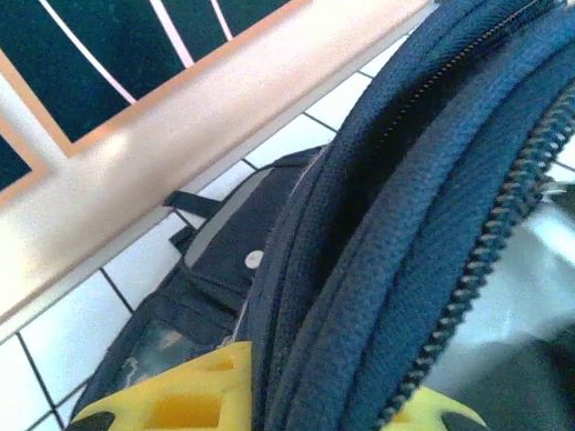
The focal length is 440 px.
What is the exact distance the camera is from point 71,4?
0.34 metres

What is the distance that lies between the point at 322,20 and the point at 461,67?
1.712 feet

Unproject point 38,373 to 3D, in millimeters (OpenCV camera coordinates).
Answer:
(-231, 147, 394)

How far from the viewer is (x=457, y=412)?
0.07 metres

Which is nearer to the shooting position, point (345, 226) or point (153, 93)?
point (345, 226)

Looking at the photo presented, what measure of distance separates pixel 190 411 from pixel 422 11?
70.3cm

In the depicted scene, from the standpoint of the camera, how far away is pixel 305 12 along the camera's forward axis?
0.52 meters

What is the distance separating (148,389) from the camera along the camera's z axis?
2.74 inches

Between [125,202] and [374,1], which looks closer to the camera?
[125,202]

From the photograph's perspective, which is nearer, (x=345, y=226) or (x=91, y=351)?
(x=345, y=226)

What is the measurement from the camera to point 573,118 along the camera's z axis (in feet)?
0.18

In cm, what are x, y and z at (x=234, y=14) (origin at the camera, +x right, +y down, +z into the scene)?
(-5.6, -21.1, 45.4)

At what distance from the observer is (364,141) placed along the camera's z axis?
70mm

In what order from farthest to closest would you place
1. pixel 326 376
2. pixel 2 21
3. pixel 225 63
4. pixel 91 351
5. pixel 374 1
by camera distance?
1. pixel 374 1
2. pixel 225 63
3. pixel 91 351
4. pixel 2 21
5. pixel 326 376

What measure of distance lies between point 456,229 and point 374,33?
0.63m

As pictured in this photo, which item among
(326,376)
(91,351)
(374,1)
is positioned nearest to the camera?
(326,376)

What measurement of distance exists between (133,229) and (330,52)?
0.34 meters

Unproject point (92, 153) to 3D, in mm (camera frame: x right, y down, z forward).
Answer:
(-195, -62, 426)

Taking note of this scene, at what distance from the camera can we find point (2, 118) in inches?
13.86

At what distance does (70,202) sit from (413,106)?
1.435ft

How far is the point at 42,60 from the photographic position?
0.35 m

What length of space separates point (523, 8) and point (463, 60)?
11 mm

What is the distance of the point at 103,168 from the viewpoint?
442 millimetres
